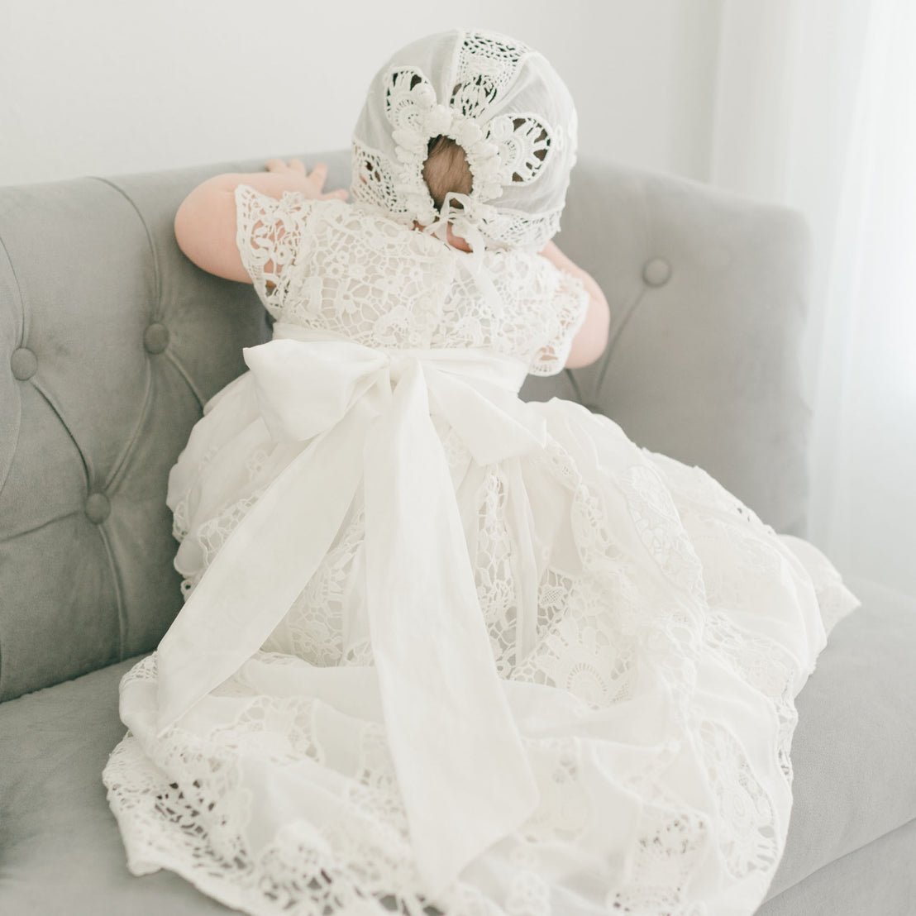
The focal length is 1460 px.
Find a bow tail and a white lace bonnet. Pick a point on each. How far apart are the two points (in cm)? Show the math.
Bow tail: pixel (435, 650), depth ≈ 88.3 cm
White lace bonnet: pixel (486, 131), depth ≈ 95.9 cm
Offset in the image plane ≈ 33.1 cm
Depth offset = 95.9 - 88.3 = 7.6 cm
Straight-line distance = √(offset in the image plane² + depth offset²) = √(33.1² + 7.6²) = 34.0 cm
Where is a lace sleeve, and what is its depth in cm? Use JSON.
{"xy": [272, 242], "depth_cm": 102.2}
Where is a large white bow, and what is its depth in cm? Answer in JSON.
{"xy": [400, 567], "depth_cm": 89.7}
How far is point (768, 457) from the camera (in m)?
1.243
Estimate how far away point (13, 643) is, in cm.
101.0
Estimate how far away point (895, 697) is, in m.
1.032
